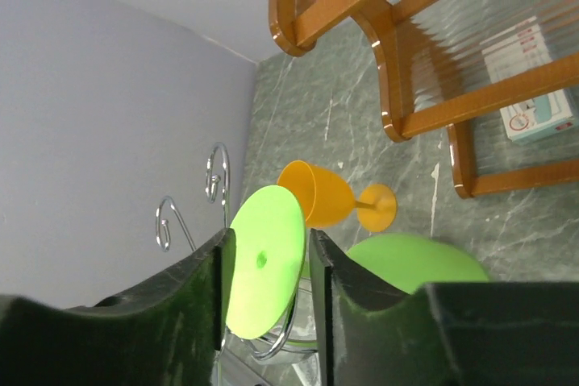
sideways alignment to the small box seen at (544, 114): right 25.6 centimeters
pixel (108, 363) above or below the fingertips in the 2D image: below
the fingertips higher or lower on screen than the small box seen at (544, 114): lower
